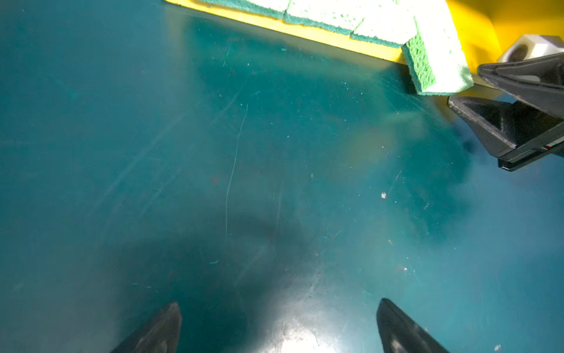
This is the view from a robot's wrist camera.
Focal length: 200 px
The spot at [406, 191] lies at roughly 7.5 inches from the camera.
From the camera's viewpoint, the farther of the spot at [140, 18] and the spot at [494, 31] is the spot at [494, 31].
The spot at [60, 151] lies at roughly 4.0 inches from the camera.
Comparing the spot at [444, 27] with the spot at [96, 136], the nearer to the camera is the spot at [96, 136].
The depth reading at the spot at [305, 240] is 5.6 inches.
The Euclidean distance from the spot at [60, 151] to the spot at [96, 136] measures 0.6 inches.
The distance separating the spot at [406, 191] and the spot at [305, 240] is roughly 4.7 inches.
